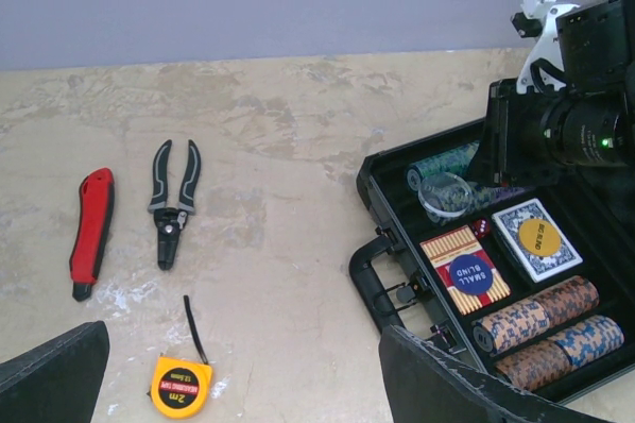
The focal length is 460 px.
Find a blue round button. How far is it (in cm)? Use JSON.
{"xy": [470, 271], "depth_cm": 50.4}
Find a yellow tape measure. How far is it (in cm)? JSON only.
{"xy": [179, 385], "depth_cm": 45.5}
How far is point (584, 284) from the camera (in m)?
0.487
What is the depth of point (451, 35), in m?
0.660
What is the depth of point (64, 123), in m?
0.601
